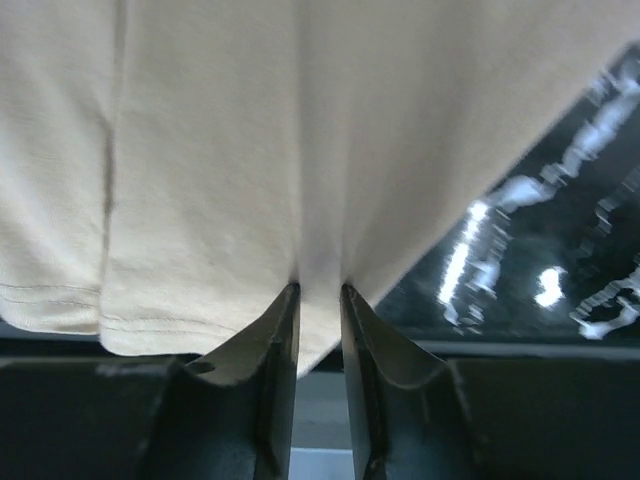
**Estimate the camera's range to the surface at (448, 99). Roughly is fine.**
Around 10 cm

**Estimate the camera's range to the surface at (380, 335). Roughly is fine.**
Around 10 cm

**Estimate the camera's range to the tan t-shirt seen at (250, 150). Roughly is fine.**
Around 11 cm

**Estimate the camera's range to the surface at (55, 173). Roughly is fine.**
Around 12 cm

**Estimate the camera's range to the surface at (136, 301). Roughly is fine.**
Around 15 cm

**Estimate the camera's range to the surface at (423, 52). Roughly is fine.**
Around 9 cm

